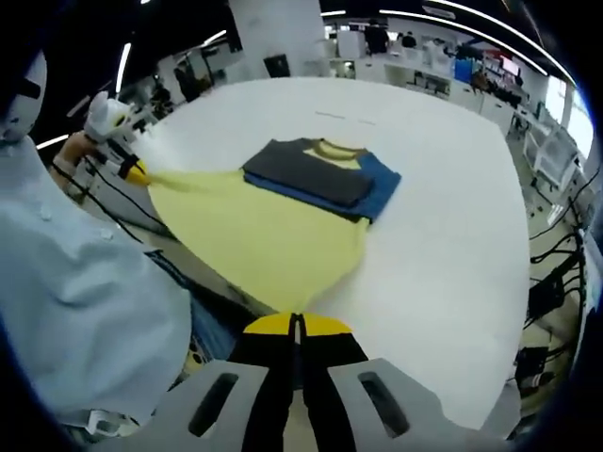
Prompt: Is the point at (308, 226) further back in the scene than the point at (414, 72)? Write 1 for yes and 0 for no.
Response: 0

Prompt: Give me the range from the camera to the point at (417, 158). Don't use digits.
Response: Forty centimetres

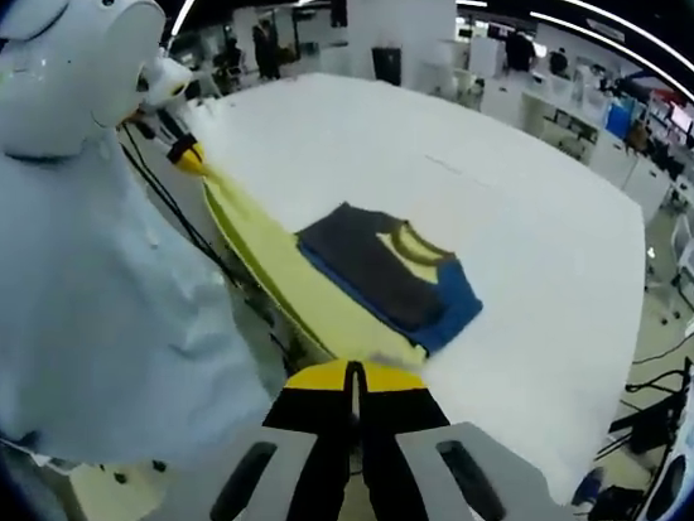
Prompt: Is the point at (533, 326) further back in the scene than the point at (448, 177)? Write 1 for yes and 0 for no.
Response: 0

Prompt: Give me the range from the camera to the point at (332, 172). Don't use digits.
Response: Sixty-eight centimetres

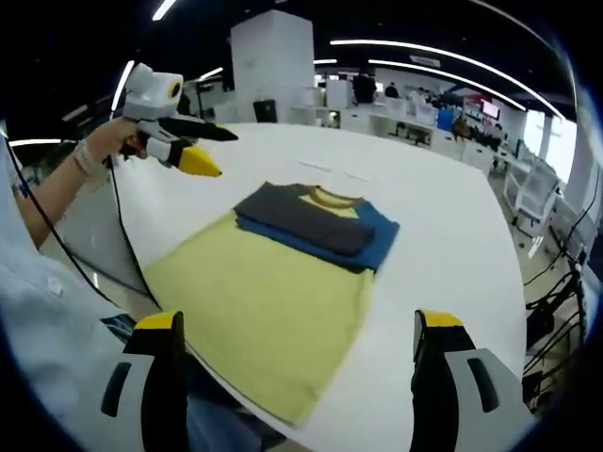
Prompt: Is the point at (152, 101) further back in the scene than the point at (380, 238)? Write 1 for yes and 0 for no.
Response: 0

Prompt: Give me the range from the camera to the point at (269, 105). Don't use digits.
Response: Two hundred fifty-two centimetres

